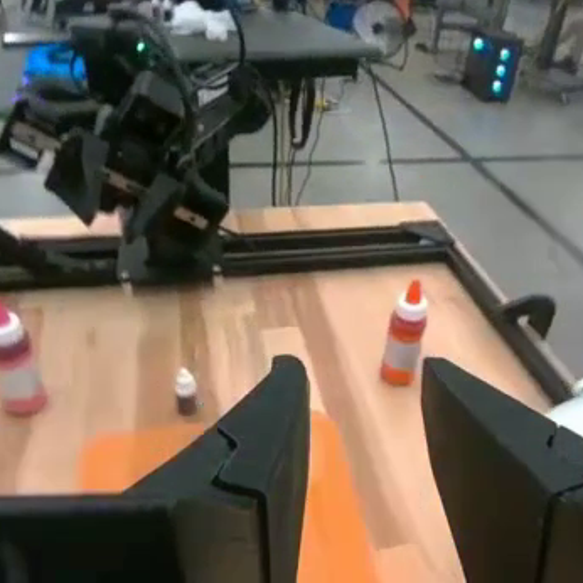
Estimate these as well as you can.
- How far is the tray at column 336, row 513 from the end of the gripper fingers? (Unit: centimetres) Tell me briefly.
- roughly 35.2 cm
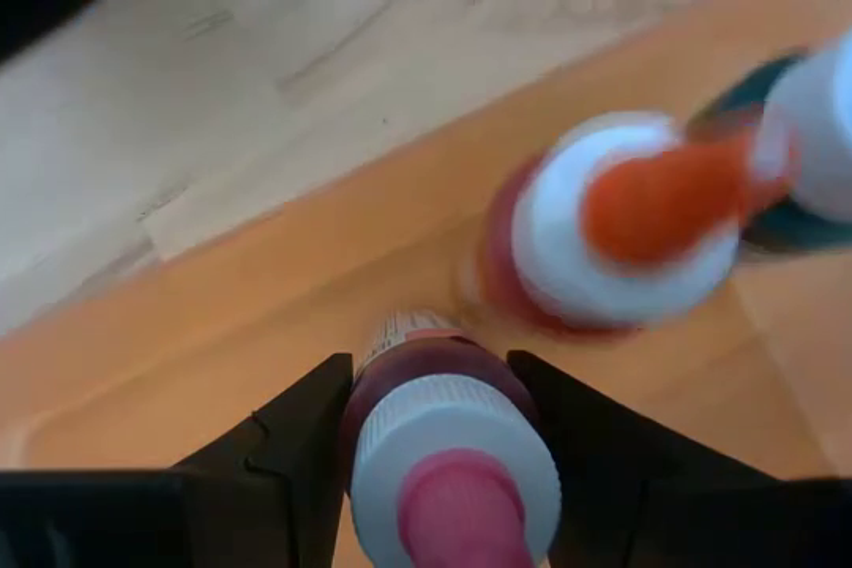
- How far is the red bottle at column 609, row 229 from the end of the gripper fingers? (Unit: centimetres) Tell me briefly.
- roughly 5.1 cm
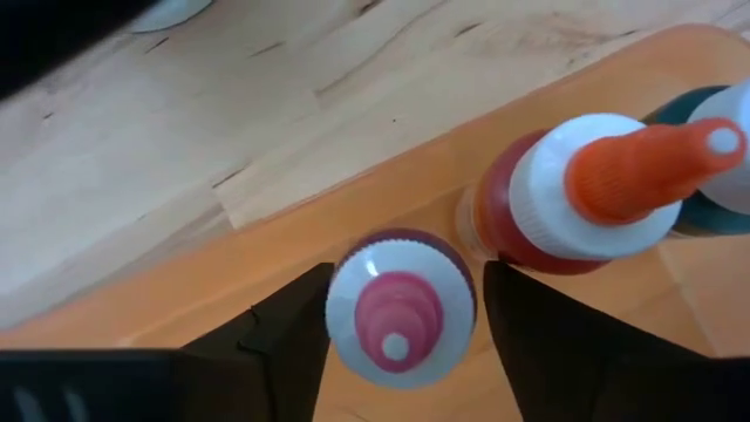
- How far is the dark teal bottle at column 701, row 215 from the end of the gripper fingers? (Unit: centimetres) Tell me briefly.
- roughly 6.9 cm
